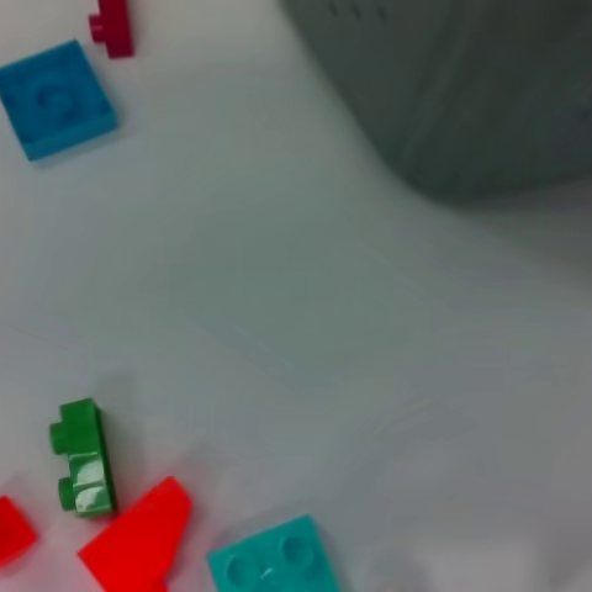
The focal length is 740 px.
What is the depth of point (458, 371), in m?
0.231
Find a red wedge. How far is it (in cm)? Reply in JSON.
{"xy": [137, 543], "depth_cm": 20.2}
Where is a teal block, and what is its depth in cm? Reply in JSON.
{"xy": [273, 565], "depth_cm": 20.3}
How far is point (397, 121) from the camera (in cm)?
22.4
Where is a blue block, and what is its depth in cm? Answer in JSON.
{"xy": [53, 99], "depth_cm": 24.9}
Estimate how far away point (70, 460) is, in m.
0.208
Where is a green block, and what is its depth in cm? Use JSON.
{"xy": [83, 458], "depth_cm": 20.7}
